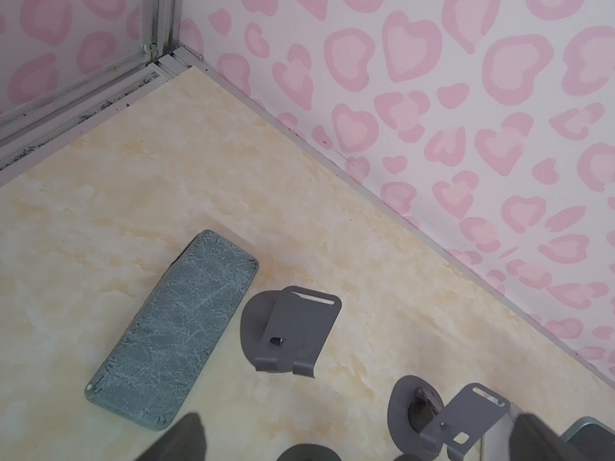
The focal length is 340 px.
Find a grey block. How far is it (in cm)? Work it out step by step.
Pixel: (142, 383)
Edges: (141, 309), (210, 354)
Span in pixels = sqrt((210 - 141)**2 + (354 - 309)**2) = 82 px
Actual span ~ 6.7 cm
Distance from the camera = focal length * actual span / span in pixels = 340 * 6.7 / 82 = 27.8 cm
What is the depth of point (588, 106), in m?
0.379
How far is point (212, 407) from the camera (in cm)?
30.6
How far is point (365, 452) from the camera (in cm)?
35.4
